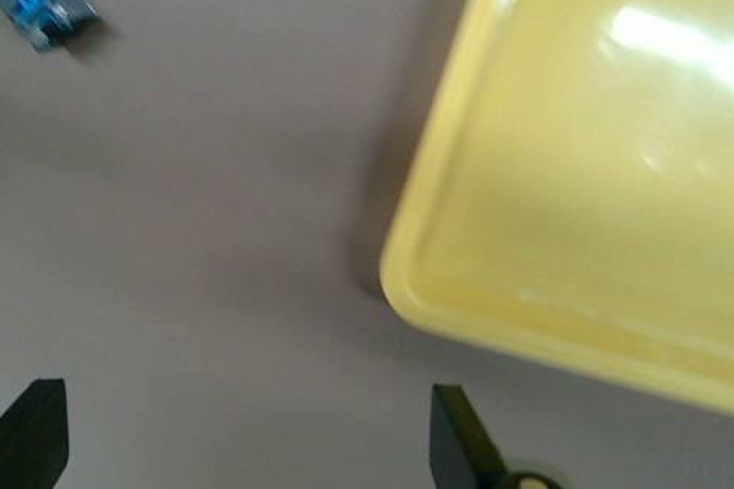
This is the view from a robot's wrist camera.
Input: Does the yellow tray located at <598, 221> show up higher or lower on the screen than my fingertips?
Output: higher
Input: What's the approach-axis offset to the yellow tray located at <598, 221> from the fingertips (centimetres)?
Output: 20.3 cm
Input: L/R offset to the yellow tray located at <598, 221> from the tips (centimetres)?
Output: right 19.3 cm
